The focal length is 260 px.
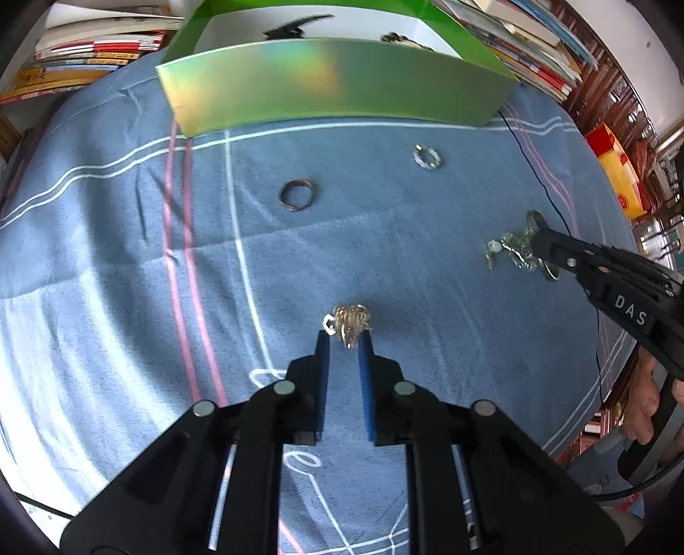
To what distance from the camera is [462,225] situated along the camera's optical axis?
0.560ft

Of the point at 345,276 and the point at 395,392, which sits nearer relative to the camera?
the point at 395,392

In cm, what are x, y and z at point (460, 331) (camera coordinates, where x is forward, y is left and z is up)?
(14.9, -7.4, -3.7)

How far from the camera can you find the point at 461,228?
17.0 centimetres

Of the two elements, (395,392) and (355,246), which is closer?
(395,392)

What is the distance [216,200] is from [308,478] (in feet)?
0.572

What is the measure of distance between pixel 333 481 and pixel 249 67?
0.247 meters

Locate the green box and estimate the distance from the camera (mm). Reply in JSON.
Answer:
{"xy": [334, 81], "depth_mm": 143}

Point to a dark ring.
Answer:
[296,195]

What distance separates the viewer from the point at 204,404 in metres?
0.065

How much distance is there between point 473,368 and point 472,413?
3.75 inches

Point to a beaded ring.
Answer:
[428, 157]

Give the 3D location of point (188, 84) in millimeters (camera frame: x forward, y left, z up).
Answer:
(110, 95, 116)

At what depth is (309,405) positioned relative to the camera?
0.072 meters

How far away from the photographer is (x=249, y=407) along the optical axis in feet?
0.215

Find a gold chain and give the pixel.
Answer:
(352,325)

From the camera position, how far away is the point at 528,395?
143 mm

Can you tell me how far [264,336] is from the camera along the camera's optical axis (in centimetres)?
13.1

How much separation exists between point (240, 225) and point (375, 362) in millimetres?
109

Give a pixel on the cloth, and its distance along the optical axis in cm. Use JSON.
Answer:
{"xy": [128, 265], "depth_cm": 12.6}

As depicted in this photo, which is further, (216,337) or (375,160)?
(375,160)

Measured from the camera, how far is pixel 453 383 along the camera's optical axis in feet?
0.457
